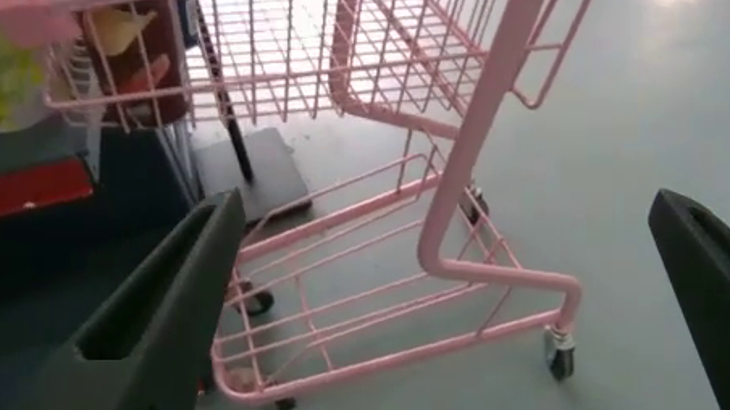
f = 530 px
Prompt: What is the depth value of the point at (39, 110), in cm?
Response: Approximately 61.8cm.

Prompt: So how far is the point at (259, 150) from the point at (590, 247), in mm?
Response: Approximately 791mm.

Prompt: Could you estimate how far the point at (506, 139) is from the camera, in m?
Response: Approximately 1.310m.

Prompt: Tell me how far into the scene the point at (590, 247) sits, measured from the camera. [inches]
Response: Approximately 43.0in.

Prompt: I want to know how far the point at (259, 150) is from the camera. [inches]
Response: Approximately 51.5in.

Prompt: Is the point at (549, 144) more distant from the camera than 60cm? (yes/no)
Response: Yes.

